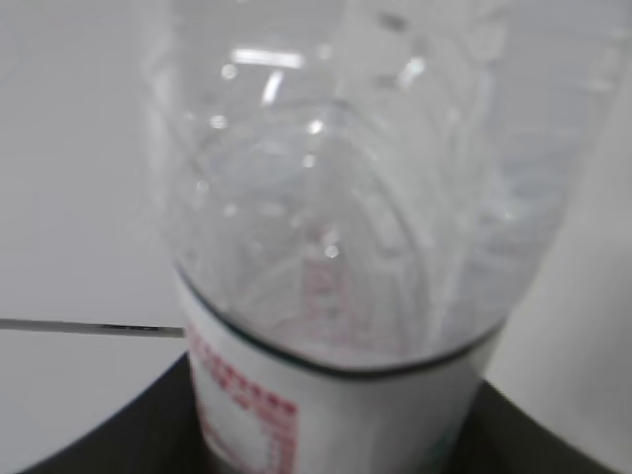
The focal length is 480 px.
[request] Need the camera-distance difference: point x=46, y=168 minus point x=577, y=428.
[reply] That's about 12.4 centimeters.
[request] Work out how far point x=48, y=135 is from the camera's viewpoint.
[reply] It's 35.9 centimeters away.
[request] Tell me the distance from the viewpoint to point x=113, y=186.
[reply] About 37.4 centimeters.
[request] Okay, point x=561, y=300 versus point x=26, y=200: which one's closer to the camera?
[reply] Point x=561, y=300, by the look of it.
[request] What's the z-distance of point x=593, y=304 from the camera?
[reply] Its depth is about 23.9 centimeters.
